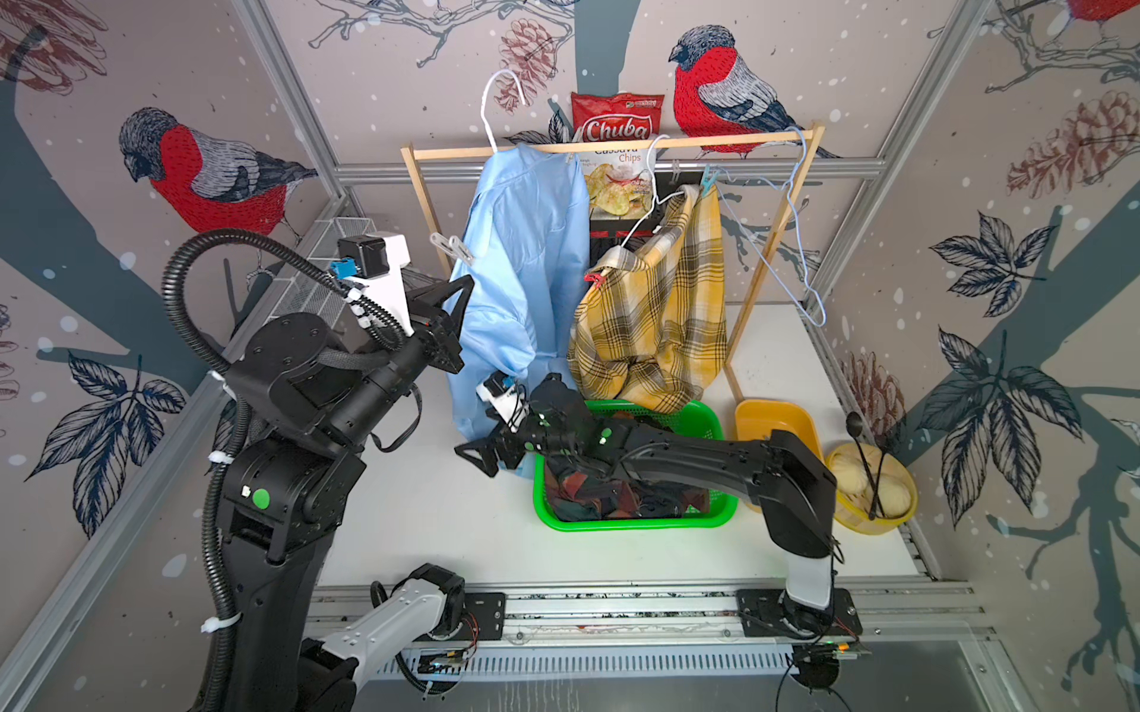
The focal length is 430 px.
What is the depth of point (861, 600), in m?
0.772
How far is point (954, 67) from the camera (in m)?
0.784
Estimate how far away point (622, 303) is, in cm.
79.9
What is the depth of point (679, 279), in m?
0.949
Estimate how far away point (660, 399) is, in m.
0.903
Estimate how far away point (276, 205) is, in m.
0.802
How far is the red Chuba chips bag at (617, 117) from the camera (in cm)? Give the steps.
Endpoints: (617, 92), (617, 142)
Physical span ≈ 10.1 cm
Span in pixels = 142 - 92 = 50 px
Distance = focal length · physical span / span in pixels = 430 · 10.1 / 50 = 86.9 cm
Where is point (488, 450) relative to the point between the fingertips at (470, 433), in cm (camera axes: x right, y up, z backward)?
5.0, -0.7, 8.9
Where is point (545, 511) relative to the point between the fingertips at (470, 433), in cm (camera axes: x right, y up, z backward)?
12.1, -15.5, -5.8
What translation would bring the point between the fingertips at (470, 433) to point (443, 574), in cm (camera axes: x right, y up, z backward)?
-2.9, -20.9, 5.3
